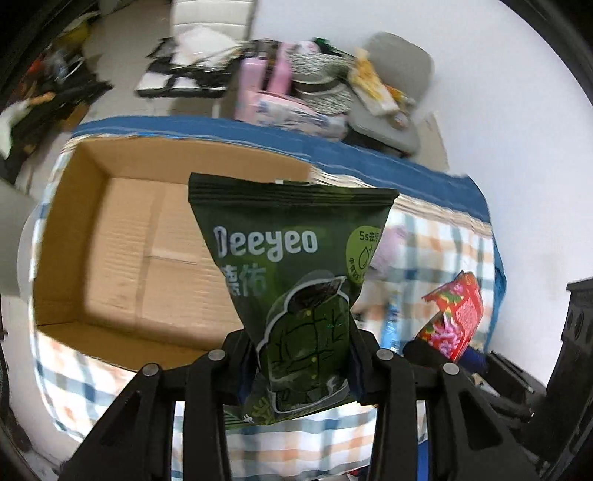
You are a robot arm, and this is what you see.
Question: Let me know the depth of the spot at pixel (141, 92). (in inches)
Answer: Estimated at 23.0 inches.

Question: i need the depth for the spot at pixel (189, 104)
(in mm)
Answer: 1054 millimetres or so.

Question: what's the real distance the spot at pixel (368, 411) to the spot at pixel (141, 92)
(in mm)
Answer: Looks like 1250 millimetres.

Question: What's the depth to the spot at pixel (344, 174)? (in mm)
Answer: About 392 millimetres.

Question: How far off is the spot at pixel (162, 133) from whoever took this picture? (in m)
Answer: The depth is 0.310 metres.

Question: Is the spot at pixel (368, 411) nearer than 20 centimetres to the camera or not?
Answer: No

